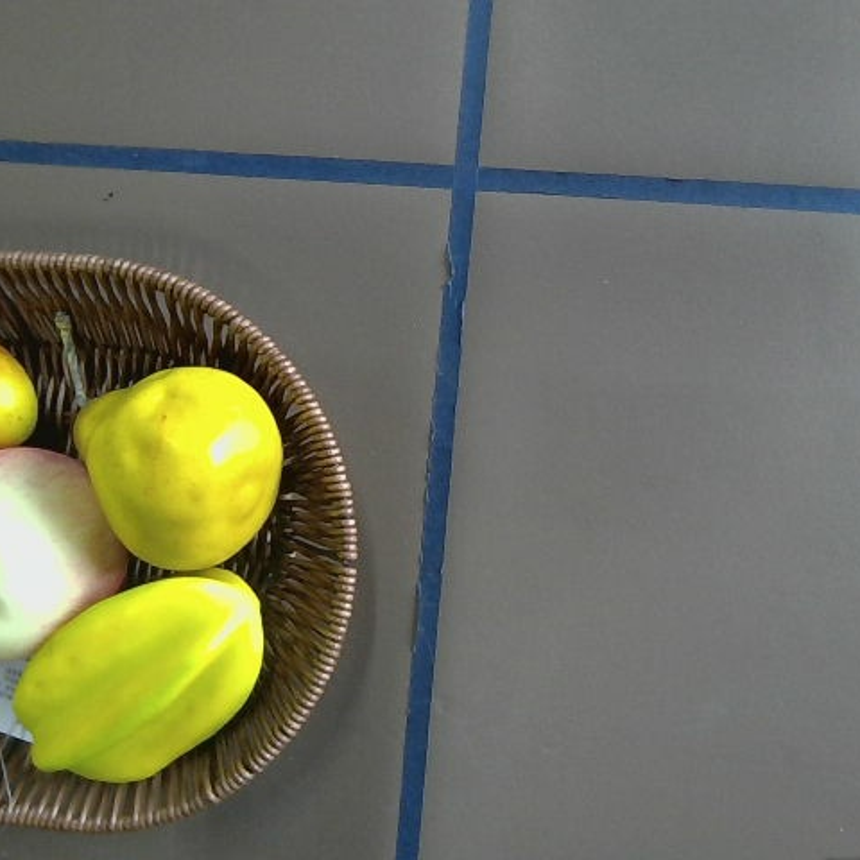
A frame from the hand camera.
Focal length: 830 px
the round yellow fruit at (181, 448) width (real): 6.6cm
